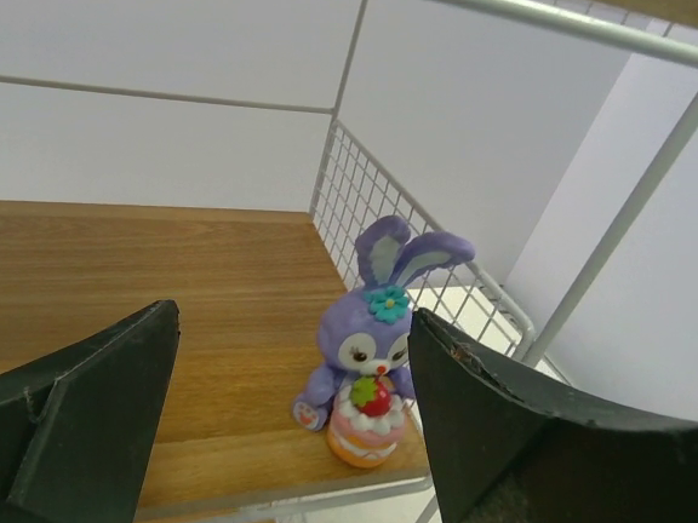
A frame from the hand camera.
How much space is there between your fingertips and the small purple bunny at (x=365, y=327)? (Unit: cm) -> My estimate: 2.6 centimeters.
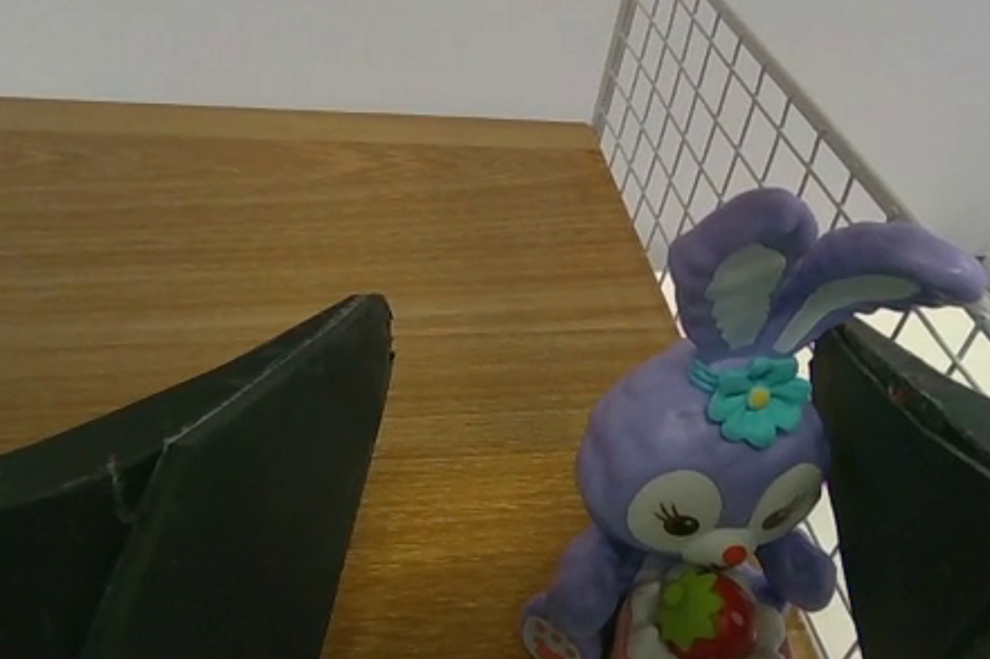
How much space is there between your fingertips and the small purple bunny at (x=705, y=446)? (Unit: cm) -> My estimate: 3.9 centimeters.
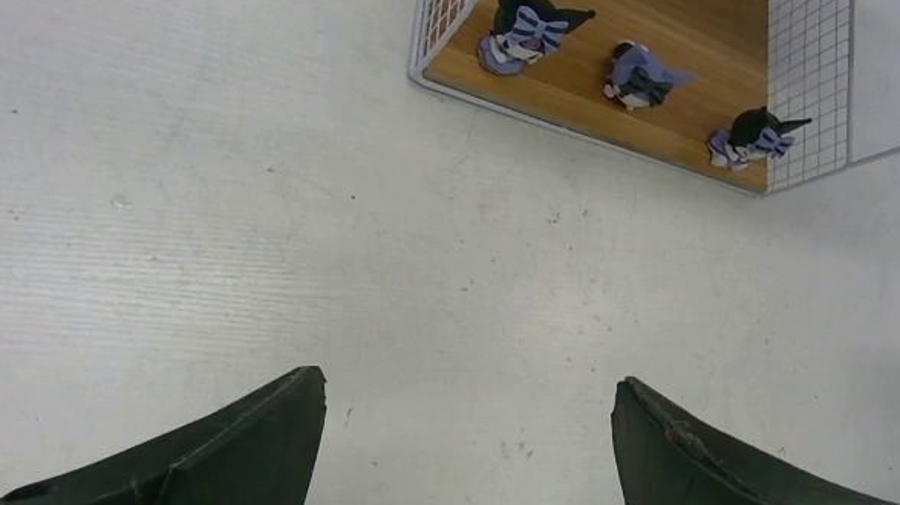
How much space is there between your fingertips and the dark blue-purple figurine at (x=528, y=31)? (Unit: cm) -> My estimate: 23.9 centimeters.
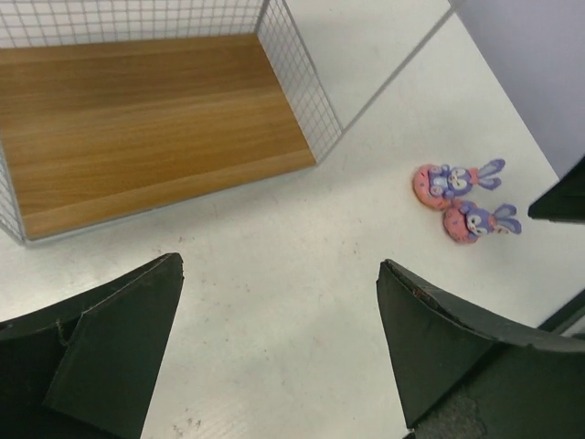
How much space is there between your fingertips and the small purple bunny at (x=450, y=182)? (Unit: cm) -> My estimate: 37.2 centimeters.
